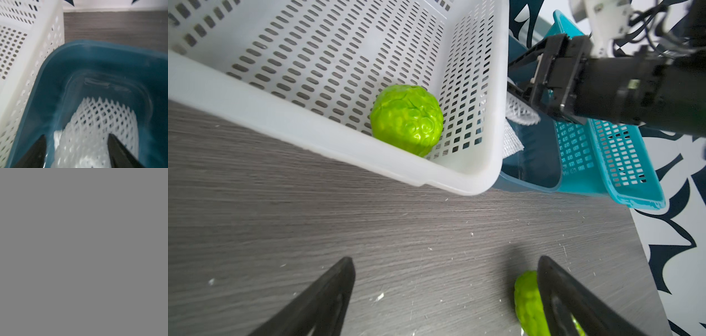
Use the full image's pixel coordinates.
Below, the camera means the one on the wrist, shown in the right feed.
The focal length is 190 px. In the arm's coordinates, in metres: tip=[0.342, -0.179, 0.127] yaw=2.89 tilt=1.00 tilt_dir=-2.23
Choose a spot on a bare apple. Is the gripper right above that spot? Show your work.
Bare apple: pixel (406, 119)
Spot straight below the gripper: (382, 259)
Gap right in the picture ≈ -0.013 m (measured in the arm's xy plane; from this camera angle, the point appears right of the landing spot)
Gap up in the picture ≈ 0.102 m
Picture right, in the arm's axes = (cos(yaw), sin(yaw)) = (cos(2.89), sin(2.89)) = (-0.969, 0.249)
Picture up, in the arm's axes = (-sin(yaw), cos(yaw)) = (-0.249, -0.969)
Move = gap right × picture right + gap up × picture up = -0.013 × (-0.969, 0.249) + 0.102 × (-0.249, -0.969) = (-0.013, -0.102) m
Target = tip + move = (0.342, -0.179) + (-0.013, -0.102) = (0.329, -0.281) m
Distance to move = √((-0.013)² + (-0.102)²) = 0.103 m
Lined up (within 0.02 m)? 0.103 ≥ 0.02, so no
